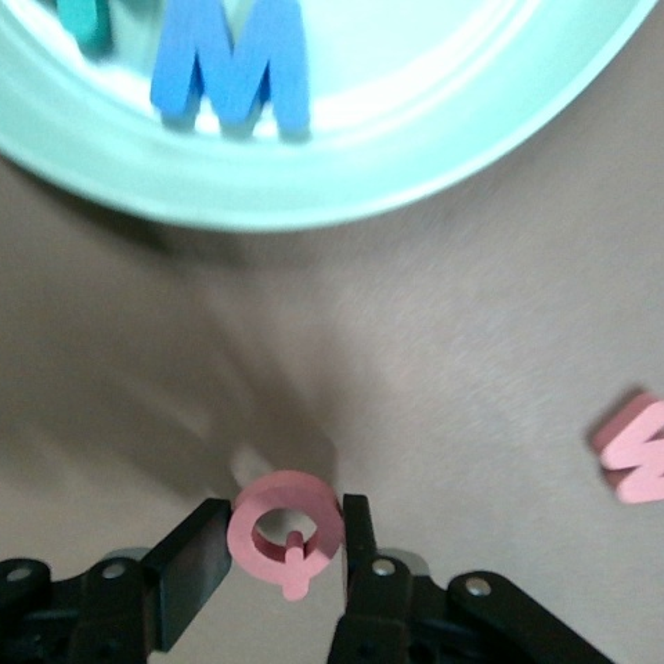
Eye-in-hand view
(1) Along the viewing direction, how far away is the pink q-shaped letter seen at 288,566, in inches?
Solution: 5.8
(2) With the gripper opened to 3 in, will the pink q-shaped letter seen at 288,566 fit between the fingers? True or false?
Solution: true
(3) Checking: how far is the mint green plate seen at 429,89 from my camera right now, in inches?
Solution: 5.4
